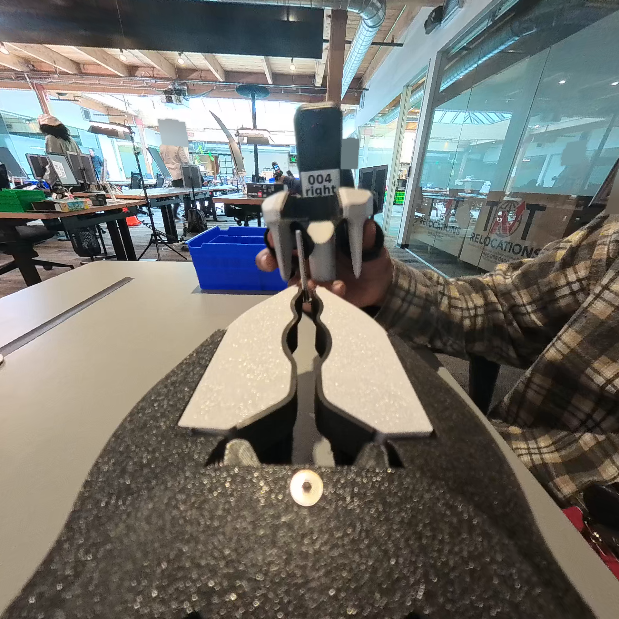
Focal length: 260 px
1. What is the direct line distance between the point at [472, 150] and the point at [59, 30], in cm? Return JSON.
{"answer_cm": 523.1}
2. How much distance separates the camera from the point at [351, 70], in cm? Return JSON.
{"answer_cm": 427.4}
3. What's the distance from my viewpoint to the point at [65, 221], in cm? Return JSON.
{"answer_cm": 187.4}
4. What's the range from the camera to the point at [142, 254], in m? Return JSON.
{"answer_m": 3.182}
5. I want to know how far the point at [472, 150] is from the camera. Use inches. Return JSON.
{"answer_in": 110.0}
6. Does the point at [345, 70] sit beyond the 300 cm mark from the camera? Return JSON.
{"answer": true}
